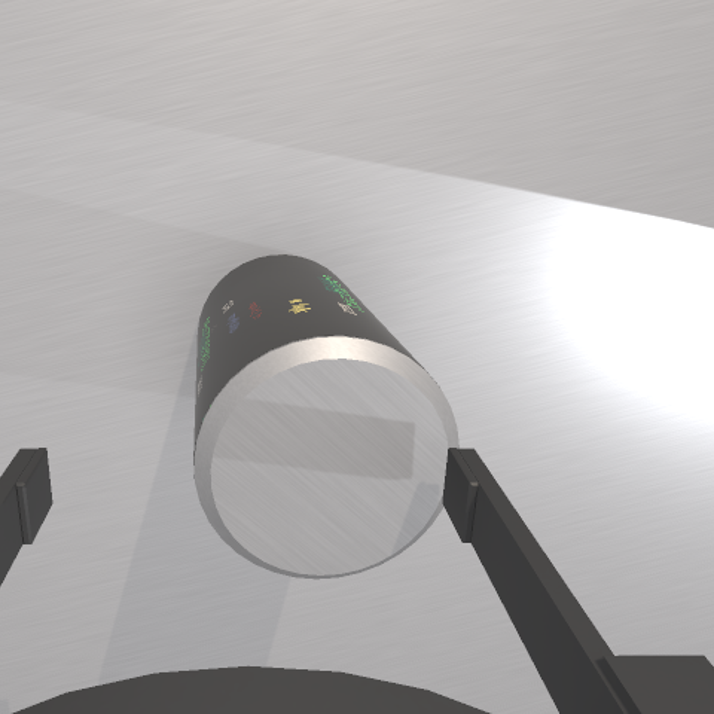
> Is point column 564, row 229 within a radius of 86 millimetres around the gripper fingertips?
no
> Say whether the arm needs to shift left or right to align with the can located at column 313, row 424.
right
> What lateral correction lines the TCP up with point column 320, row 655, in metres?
0.034 metres to the right
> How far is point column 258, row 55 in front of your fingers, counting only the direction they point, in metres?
0.130 metres
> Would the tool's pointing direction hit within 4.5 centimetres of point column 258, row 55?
no
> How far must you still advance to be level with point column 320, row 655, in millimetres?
126 millimetres
